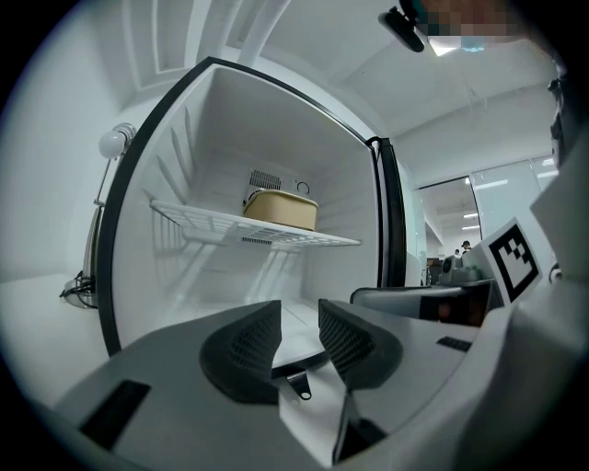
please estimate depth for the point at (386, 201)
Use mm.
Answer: About 274 mm.
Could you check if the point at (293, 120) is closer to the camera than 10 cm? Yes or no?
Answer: No
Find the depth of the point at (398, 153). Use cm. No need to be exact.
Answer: Around 208 cm.
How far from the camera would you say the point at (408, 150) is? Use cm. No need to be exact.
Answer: Close to 192 cm.
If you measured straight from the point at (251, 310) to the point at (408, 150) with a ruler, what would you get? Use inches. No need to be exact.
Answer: About 126 in.
